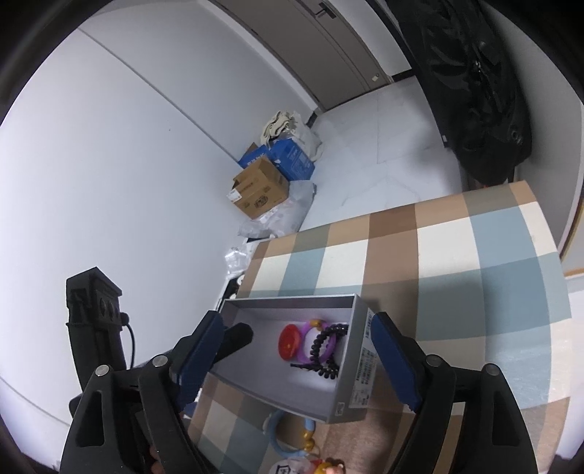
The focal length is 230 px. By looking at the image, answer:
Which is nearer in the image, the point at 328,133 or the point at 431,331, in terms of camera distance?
the point at 431,331

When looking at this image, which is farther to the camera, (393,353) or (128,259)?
(128,259)

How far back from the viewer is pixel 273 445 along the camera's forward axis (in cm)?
16.7

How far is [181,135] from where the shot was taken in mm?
1002

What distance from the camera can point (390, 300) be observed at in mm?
202

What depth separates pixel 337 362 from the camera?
0.193 meters

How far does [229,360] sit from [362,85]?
247.2 cm

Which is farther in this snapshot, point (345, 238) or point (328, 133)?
point (328, 133)

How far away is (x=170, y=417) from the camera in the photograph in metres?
0.043

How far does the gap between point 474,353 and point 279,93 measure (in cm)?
229.1

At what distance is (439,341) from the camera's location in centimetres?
14.8

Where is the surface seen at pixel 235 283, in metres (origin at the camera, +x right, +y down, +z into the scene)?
(-0.320, 0.155, 1.123)

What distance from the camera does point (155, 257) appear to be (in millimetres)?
875

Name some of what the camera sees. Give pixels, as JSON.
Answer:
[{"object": "black cable", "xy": [133, 348]}]

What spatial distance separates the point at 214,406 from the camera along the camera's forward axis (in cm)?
25.3

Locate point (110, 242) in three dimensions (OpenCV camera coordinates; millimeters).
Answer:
(-801, -46, 713)

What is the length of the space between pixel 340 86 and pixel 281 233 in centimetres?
186.3

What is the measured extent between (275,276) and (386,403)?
0.784 ft
